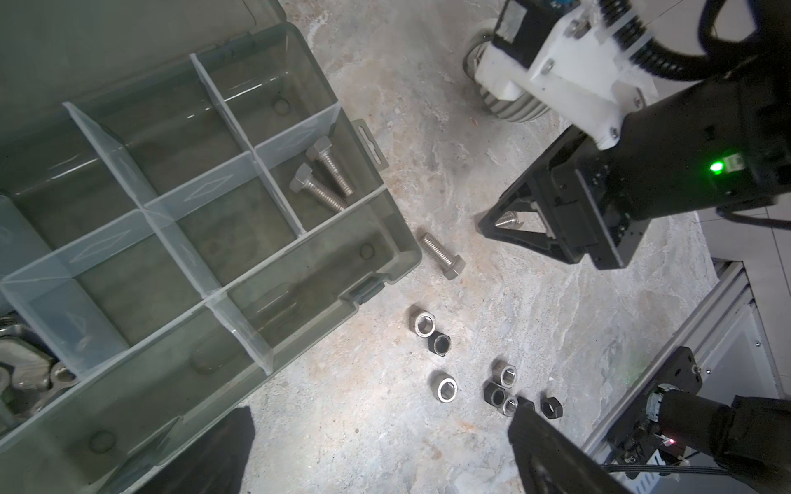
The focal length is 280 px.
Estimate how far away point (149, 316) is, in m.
0.210
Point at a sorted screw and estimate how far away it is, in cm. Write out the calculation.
Location: (451, 264)
Opposite edges: (426, 232), (459, 274)
Apparent size = √((459 − 426)² + (274 − 232)²) = 53 px
Physical size ≈ 5.2 cm
Depth = focal length × physical size / apparent size = 280 × 5.2 / 53 = 27.5 cm
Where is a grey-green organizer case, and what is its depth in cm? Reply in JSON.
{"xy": [122, 179], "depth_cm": 15.7}
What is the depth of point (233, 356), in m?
0.229
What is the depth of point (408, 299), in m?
0.284
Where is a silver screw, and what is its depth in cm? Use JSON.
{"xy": [319, 151], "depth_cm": 23.4}
